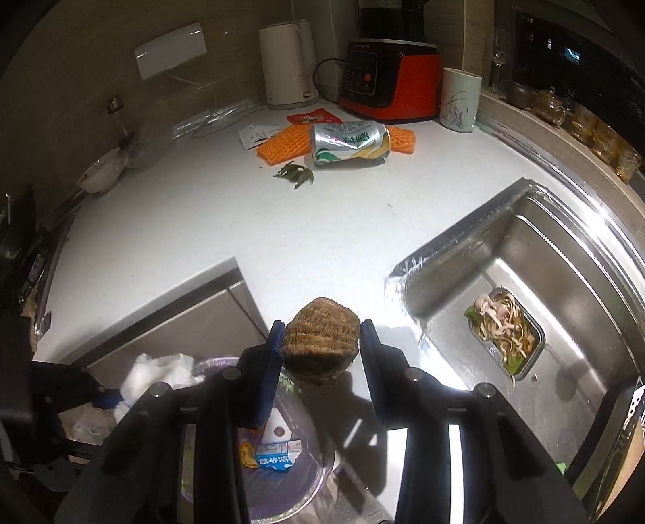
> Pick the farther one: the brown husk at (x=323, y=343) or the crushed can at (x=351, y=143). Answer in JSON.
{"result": "crushed can"}
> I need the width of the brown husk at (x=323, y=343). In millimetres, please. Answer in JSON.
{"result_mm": 43}
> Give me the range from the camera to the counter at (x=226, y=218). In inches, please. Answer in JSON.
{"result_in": 11.8}
